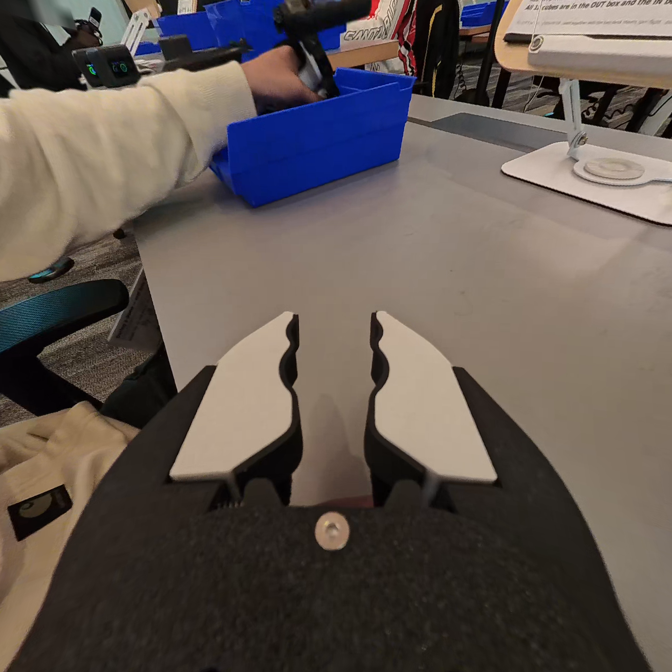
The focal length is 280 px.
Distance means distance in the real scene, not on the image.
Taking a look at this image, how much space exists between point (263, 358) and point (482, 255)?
0.907 ft

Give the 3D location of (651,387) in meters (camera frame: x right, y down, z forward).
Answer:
(0.206, 0.034, 0.184)

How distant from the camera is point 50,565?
201 millimetres

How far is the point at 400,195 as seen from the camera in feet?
1.289

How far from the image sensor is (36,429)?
0.999ft

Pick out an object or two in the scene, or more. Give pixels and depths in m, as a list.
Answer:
- white stand (596, 174): 0.361 m
- grey table (473, 291): 0.258 m
- cream sleeve (109, 138): 0.320 m

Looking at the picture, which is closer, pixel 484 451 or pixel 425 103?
pixel 484 451

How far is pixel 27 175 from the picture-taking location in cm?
29.0

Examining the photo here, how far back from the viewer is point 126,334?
0.656 metres

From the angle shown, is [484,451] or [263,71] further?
[263,71]

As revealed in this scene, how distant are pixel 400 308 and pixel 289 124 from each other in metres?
0.280

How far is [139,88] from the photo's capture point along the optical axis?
33.3 centimetres

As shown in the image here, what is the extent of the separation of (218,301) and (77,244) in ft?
0.776

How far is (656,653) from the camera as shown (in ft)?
0.372

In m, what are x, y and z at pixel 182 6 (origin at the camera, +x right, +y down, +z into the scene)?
(-0.865, -1.855, 1.589)

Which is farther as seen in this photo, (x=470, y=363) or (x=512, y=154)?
(x=512, y=154)

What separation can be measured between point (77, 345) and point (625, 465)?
1755 mm

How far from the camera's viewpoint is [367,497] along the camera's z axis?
158 millimetres
